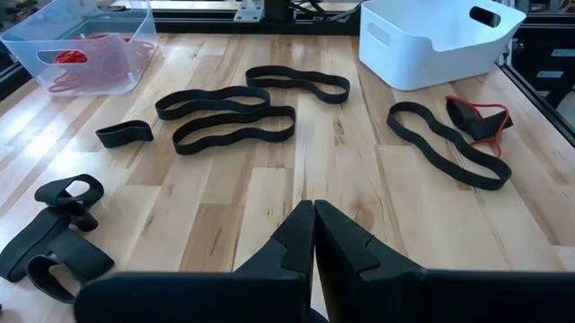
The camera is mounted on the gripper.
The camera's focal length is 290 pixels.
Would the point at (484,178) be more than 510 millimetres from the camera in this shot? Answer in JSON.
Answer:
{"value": false}
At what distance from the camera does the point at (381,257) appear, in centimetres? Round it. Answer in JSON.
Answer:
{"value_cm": 6}
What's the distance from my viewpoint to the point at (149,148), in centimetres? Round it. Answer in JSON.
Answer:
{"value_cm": 33}
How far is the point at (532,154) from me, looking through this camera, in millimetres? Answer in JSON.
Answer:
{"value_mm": 318}
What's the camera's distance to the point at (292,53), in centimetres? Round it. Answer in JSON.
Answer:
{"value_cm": 49}
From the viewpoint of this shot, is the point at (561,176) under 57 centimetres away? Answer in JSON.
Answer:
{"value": true}
